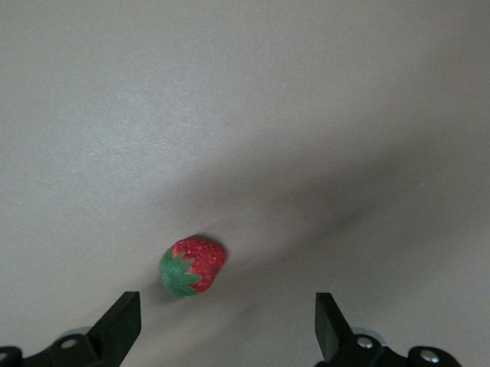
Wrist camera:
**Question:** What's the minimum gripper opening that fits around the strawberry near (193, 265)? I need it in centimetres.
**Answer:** I'd put it at 3.2 centimetres.

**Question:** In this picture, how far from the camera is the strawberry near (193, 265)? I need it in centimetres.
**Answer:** 17.0 centimetres, roughly.

